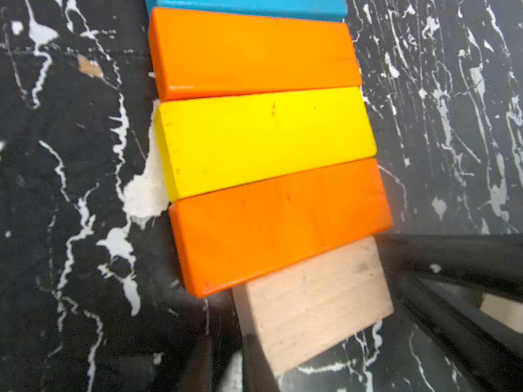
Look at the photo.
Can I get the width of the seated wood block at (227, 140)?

Looks like 1.1 inches.

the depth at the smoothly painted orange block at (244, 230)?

About 3.7 inches.

